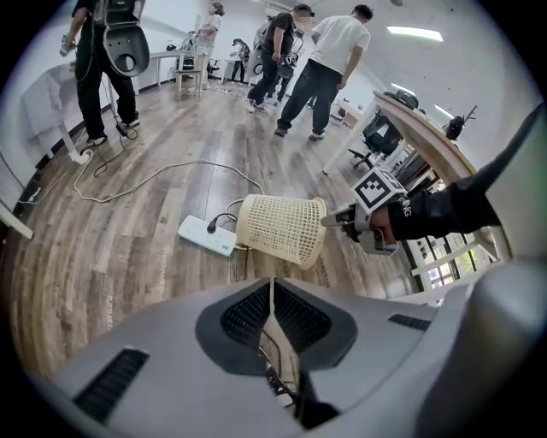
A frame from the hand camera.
Q: Could you work out the distance between the surface at x=223, y=218 and the surface at x=162, y=174?
[a] 427 millimetres
[b] 894 millimetres
A: a
Q: Please determine whether the surface at x=223, y=218 is closer to the camera than the surface at x=350, y=110.
[a] Yes
[b] No
A: a
Q: The surface at x=247, y=126 is how far from the camera?
[a] 1713 millimetres
[b] 1128 millimetres
A: b
Q: The surface at x=162, y=174 is how far from the camera?
[a] 324 millimetres
[b] 887 millimetres
[c] 196 millimetres
[d] 536 millimetres
A: d
Q: Who is nearer to the camera, the surface at x=231, y=154 or the surface at x=255, y=260?
[a] the surface at x=231, y=154
[b] the surface at x=255, y=260
A: b
Q: Is the surface at x=180, y=186 more than 1300 millimetres from where the picture was taken?
[a] Yes
[b] No
A: b
